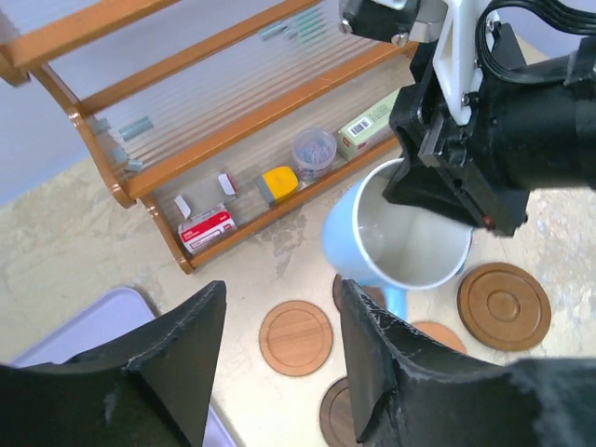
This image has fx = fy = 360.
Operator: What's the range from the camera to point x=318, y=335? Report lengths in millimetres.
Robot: 445mm
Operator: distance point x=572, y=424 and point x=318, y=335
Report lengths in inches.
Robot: 16.9in
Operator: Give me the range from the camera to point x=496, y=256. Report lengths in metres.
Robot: 0.478m
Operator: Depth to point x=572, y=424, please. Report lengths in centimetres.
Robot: 3.0cm
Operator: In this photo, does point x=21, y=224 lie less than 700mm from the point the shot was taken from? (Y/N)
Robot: Y
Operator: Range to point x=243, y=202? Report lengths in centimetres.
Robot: 52.0cm
